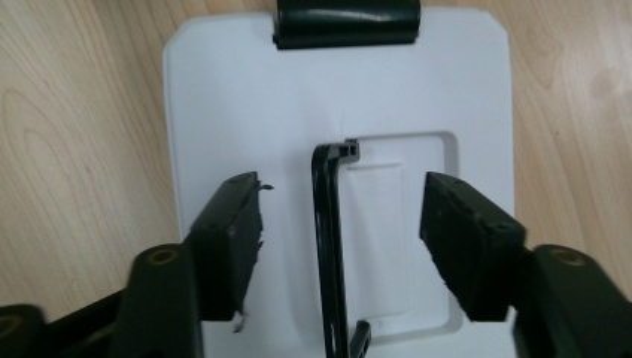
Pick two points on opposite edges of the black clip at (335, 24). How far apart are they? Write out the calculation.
Actual size: about 6.7 cm
Endpoints: (275, 24), (419, 24)
Apparent size = 419 - 275 = 144 px
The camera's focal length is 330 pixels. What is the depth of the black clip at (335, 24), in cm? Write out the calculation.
Depth = focal length * actual size / apparent size = 330 * 6.7 / 144 = 15.4 cm
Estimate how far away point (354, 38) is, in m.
0.151
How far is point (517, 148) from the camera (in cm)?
19.9
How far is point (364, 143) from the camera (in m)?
0.163
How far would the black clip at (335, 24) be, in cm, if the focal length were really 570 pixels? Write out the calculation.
Depth = focal length * actual size / apparent size = 570 * 6.7 / 144 = 26.5 cm
